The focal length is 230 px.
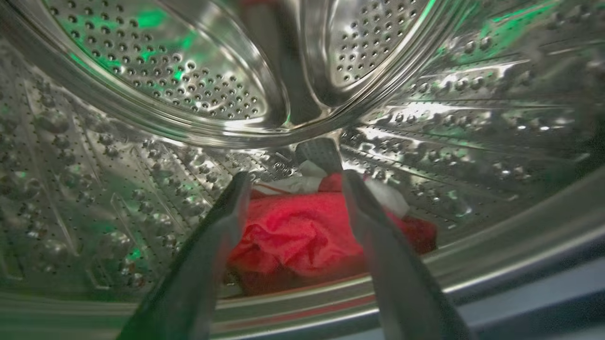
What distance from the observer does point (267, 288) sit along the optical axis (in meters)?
0.17

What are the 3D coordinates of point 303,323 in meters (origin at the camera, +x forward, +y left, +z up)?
(0.152, -0.002, -0.104)

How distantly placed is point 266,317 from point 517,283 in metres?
0.15

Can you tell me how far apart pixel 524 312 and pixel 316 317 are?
11.5 centimetres

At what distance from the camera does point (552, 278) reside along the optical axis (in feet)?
0.37

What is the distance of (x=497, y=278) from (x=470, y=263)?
0.67 inches

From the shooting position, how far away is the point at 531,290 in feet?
0.39

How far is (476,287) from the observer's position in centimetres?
13.4

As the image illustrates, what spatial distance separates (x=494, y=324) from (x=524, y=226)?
0.201ft

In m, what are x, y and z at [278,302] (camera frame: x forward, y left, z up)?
(0.163, 0.016, -0.097)

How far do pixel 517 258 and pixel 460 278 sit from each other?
3.3 cm

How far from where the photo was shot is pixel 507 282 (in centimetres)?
12.6

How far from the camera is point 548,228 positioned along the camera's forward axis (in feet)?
0.42

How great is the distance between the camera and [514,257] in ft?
0.43

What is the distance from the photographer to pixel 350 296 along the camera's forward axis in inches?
6.39

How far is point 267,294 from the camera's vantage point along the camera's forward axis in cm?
16.8

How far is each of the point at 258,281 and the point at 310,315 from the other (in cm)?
4.6

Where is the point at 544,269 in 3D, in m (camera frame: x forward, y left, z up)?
(0.118, -0.129, -0.056)
